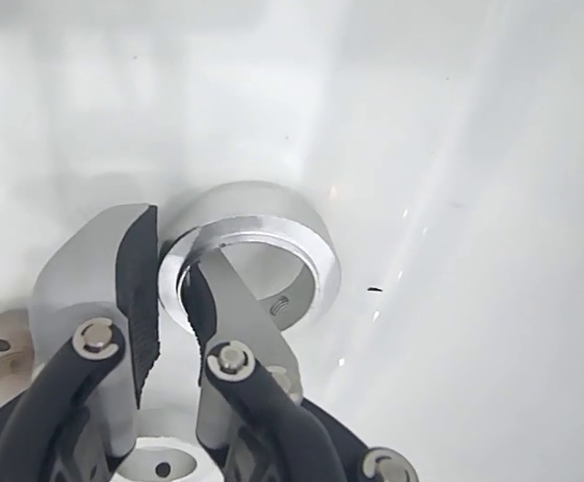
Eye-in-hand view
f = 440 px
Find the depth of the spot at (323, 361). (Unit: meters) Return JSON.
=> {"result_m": 0.175}
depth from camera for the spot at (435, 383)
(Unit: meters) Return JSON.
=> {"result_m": 0.200}
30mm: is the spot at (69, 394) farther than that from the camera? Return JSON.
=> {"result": true}
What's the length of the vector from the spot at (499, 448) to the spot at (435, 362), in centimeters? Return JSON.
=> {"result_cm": 10.6}
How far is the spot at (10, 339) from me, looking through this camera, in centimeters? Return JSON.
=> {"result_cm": 12.0}
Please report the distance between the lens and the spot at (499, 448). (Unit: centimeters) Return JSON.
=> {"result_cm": 25.8}
